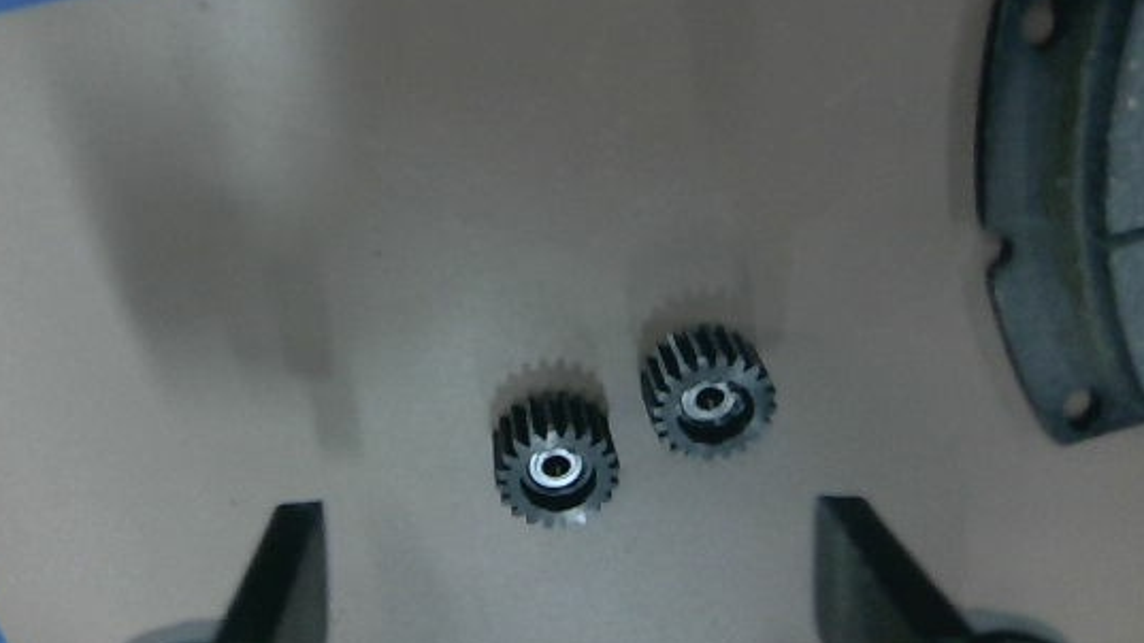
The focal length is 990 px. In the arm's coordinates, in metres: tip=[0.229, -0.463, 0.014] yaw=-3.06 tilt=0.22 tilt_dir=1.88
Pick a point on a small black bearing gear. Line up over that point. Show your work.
Small black bearing gear: pixel (557, 465)
Going straight down, the gripper lands at: (555, 480)
Error right in the picture ≈ 0.000 m
Error up in the picture ≈ 0.002 m
Picture right, in the arm's axes = (cos(yaw), sin(yaw)) = (cos(-3.06), sin(-3.06)) = (-0.997, -0.082)
Picture up, in the arm's axes = (-sin(yaw), cos(yaw)) = (0.082, -0.997)
Move = error right · picture right + error up · picture up = 0.000 · (-0.997, -0.082) + 0.002 · (0.082, -0.997) = (0.000, -0.002) m
New position = tip + move = (0.229, -0.463) + (0.000, -0.002) = (0.229, -0.465) m
Length of the move = √(0.000² + (-0.002)²) = 0.002 m
Lined up before the move (within 0.02 m)? 0.002 < 0.02, so yes
